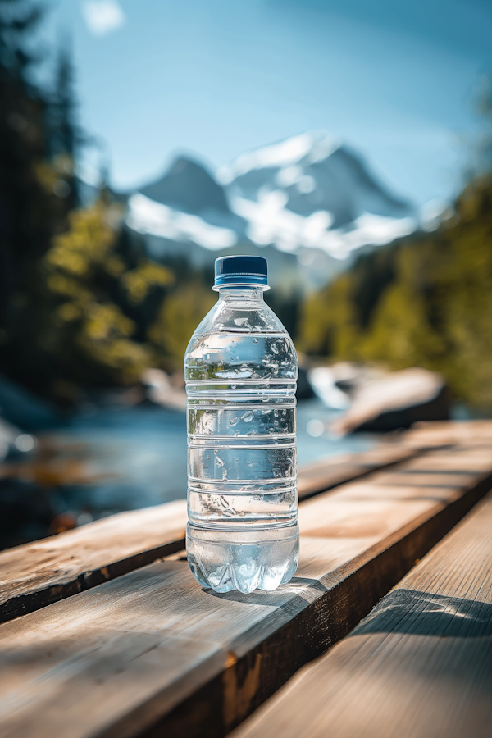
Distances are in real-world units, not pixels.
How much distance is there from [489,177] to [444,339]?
636 cm

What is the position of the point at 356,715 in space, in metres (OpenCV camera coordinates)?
(0.13, 0.40, 0.70)

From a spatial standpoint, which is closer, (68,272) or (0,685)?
(0,685)

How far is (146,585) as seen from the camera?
47.6 inches

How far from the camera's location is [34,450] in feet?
32.2

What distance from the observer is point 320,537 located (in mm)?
1534

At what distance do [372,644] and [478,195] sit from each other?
21.9 m

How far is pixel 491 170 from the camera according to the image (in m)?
19.9

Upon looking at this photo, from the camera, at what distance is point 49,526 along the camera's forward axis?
499cm

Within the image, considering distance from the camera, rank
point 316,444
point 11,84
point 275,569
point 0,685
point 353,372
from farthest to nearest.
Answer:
point 353,372
point 11,84
point 316,444
point 275,569
point 0,685

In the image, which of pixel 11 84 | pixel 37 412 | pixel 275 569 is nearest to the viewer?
pixel 275 569

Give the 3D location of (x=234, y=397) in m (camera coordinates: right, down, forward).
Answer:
(-0.03, 0.08, 1.80)

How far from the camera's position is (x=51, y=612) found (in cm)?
106

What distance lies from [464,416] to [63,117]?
70.0 ft

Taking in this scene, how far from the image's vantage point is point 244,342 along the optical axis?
1.80m

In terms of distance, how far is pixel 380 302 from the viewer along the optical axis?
39500 millimetres

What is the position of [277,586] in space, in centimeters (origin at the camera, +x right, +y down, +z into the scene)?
(6, 42, 117)

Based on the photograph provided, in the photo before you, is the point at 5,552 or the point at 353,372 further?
the point at 353,372

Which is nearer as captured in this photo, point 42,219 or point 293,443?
point 293,443

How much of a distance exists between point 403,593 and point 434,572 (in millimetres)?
153

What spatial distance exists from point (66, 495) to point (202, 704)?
6127 millimetres

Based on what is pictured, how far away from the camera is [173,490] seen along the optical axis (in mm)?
6676

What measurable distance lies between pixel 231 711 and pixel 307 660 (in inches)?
11.1
